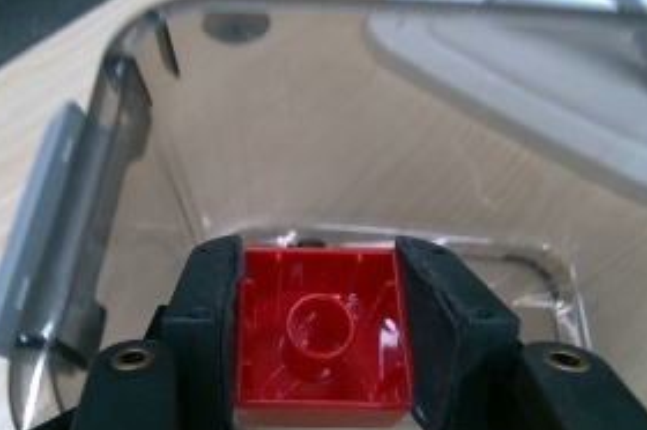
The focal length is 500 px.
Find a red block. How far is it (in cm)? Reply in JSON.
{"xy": [320, 359], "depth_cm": 9.2}
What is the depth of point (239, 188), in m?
0.280
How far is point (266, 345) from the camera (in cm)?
10.0
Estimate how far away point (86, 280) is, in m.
0.134
